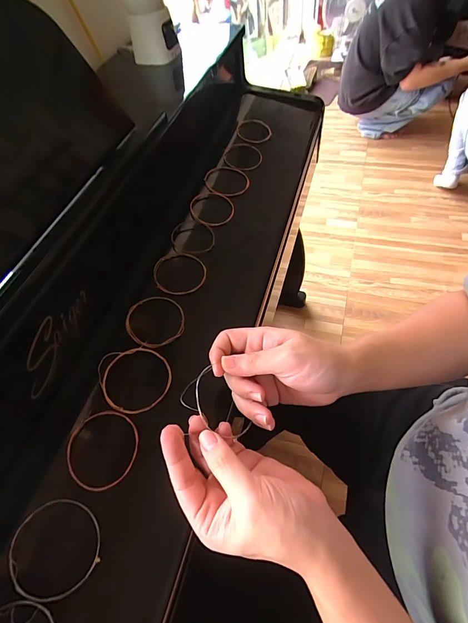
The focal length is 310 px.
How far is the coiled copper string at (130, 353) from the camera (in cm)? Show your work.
Opposite edges: (99, 381), (171, 381)
Real size ≈ 8.2 cm
Size in pixels = 171 - 99 = 72 px
Distance = focal length · real size / size in pixels = 310 · 8.2 / 72 = 35.3 cm
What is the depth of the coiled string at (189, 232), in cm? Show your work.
Opposite edges: (170, 238), (215, 238)
Real size ≈ 6.6 cm
Size in pixels = 215 - 170 = 45 px
Distance = focal length · real size / size in pixels = 310 · 6.6 / 45 = 45.5 cm
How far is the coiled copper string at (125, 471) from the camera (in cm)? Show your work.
Opposite edges: (102, 411), (102, 492)
Real size ≈ 8.3 cm
Size in pixels = 492 - 411 = 81 px
Distance = focal length · real size / size in pixels = 310 · 8.3 / 81 = 31.8 cm
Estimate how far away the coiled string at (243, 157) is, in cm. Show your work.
Opposite edges: (223, 157), (262, 157)
Real size ≈ 7.1 cm
Size in pixels = 262 - 223 = 39 px
Distance = focal length · real size / size in pixels = 310 · 7.1 / 39 = 56.4 cm
